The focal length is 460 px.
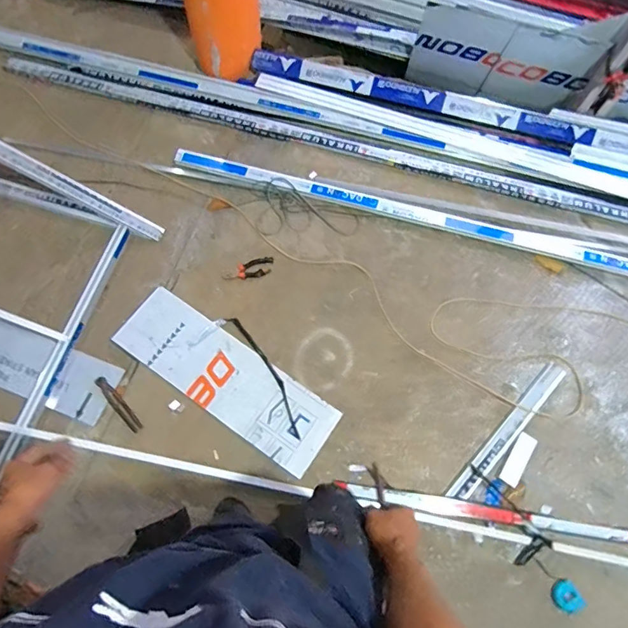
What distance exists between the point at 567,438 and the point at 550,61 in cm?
135.9

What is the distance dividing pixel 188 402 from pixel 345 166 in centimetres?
105.0

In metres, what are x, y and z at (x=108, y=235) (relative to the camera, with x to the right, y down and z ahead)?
(-0.712, -0.273, 1.580)

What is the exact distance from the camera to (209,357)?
4.679ft

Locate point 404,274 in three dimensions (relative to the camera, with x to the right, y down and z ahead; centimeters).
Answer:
(31.9, -13.9, 161.3)

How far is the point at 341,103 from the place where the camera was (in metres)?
1.790

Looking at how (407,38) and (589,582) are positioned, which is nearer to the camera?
(589,582)

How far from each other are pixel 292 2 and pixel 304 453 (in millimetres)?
1796

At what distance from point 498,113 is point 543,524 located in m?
1.431

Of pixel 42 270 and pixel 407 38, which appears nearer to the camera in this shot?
pixel 42 270

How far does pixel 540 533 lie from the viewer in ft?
4.162

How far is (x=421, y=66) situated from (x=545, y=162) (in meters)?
0.635

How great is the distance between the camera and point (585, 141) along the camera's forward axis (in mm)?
1689

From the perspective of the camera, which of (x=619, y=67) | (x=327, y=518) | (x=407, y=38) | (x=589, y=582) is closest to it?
(x=327, y=518)

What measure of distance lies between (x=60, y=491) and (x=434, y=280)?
4.360 ft

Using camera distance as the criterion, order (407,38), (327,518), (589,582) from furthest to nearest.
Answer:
(407,38), (589,582), (327,518)

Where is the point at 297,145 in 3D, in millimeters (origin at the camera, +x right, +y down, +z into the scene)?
(-64, -659, 1775)

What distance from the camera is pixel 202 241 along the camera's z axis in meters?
1.630

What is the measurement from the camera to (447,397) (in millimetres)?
1440

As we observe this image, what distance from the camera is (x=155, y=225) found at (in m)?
1.626

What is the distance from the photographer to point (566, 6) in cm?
163.1

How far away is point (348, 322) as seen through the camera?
1491 millimetres

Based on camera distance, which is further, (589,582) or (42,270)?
(42,270)
